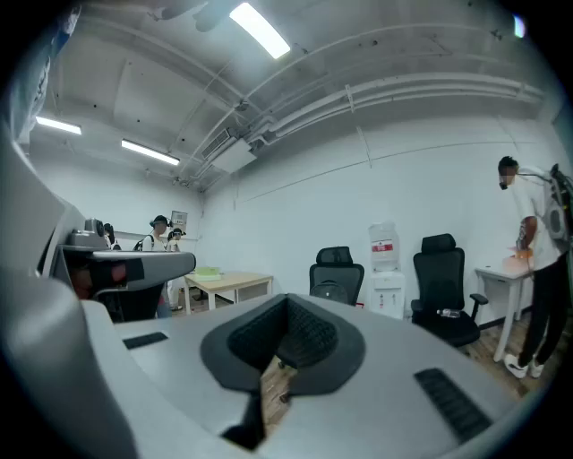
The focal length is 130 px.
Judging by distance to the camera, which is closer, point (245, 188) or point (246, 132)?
point (246, 132)

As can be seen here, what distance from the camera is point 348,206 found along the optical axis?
123.9 cm

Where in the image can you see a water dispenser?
(385, 270)

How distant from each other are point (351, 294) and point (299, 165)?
1.503 metres

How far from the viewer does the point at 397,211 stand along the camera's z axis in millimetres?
991

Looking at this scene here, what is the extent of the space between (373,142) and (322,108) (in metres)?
0.645

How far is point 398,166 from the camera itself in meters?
1.006

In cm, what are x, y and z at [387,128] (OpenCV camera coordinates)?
(106.5, -107.9, 107.0)

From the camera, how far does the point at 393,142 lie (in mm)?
1036

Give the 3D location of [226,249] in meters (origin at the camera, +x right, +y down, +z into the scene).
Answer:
(-1.076, 0.365, 2.189)

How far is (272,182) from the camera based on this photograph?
1.807 meters

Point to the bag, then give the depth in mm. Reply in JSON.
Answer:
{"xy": [331, 293], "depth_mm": 834}

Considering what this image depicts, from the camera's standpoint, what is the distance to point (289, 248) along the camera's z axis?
1.528 metres

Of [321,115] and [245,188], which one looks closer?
[321,115]

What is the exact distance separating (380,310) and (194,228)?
11.491ft

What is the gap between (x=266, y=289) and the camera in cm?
160.9

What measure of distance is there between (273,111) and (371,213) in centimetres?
164.0

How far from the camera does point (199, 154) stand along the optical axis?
196.5 centimetres

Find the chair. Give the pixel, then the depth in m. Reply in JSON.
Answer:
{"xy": [336, 268], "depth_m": 0.965}

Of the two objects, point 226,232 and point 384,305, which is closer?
point 384,305
